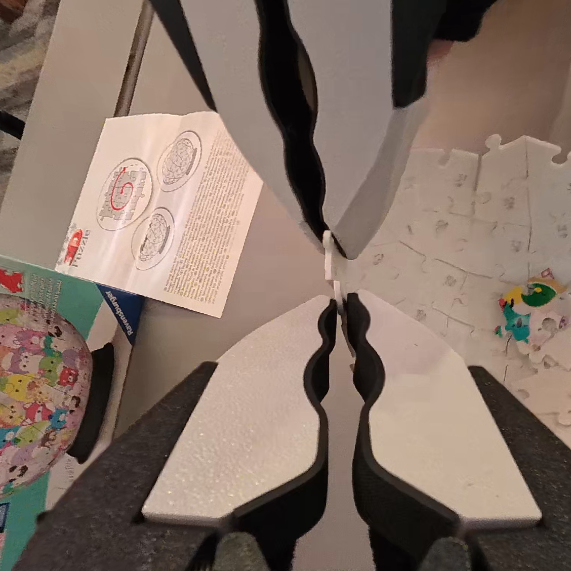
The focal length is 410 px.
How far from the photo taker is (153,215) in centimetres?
34.7

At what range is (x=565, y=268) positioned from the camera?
151mm

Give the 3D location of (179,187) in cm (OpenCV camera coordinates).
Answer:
(-7.5, -7.1, 33.7)

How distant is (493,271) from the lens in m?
0.165

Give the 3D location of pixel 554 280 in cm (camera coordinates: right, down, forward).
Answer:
(11.3, -0.2, 15.5)

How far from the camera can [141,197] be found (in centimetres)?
36.1

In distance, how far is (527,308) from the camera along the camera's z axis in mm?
159

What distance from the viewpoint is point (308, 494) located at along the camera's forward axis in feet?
0.219

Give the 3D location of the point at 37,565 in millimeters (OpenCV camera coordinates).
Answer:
(-34, 40, 59)

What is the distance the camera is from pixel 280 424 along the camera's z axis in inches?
3.07

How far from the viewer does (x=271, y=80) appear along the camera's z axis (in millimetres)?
120

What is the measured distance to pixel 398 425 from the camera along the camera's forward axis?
0.075 metres
